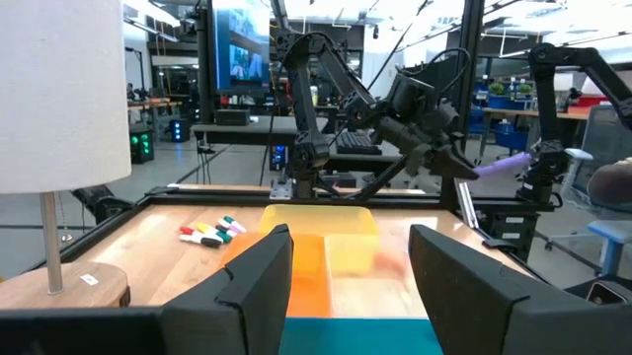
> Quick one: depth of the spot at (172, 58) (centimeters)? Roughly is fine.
513 cm
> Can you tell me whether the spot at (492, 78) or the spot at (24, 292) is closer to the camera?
the spot at (24, 292)
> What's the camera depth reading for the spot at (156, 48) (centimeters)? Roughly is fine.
504 cm
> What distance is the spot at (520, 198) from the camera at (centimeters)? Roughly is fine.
84 cm
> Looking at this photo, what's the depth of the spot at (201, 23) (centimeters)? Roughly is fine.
104 cm
